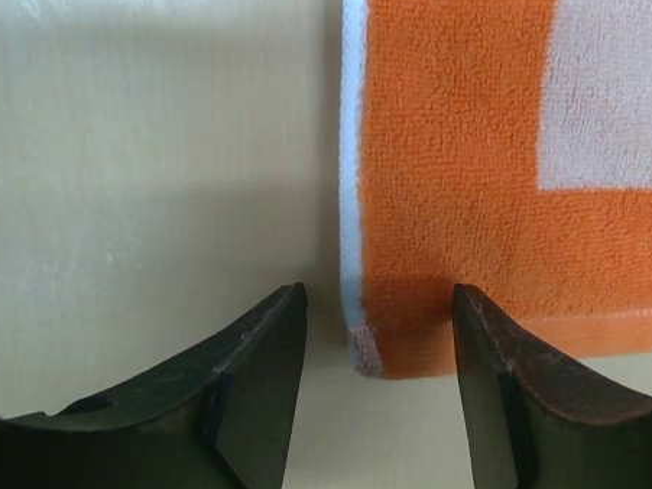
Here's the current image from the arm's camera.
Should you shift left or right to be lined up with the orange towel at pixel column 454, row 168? right
